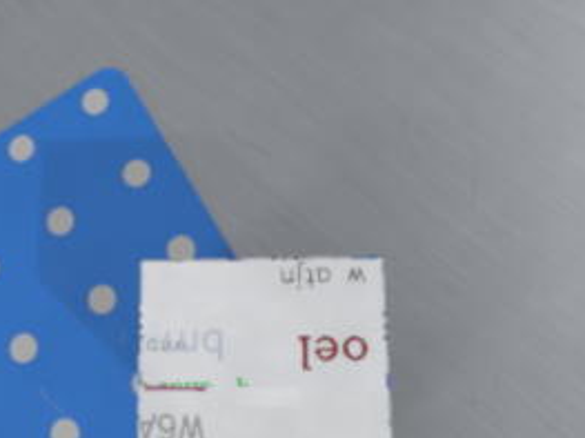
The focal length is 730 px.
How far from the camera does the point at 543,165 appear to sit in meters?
0.303

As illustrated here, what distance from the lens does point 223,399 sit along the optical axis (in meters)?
0.219

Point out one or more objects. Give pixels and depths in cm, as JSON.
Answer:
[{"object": "box", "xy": [265, 356], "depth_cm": 22.1}]

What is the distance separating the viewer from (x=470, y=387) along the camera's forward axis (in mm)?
291

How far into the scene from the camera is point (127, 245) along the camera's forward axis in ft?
1.005

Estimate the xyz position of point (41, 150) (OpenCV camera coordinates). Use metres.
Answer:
(-0.114, -0.031, 0.316)

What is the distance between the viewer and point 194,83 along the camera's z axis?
0.318m

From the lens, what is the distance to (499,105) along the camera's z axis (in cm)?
30.9

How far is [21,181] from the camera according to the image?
314mm

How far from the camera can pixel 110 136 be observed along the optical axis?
0.315 meters
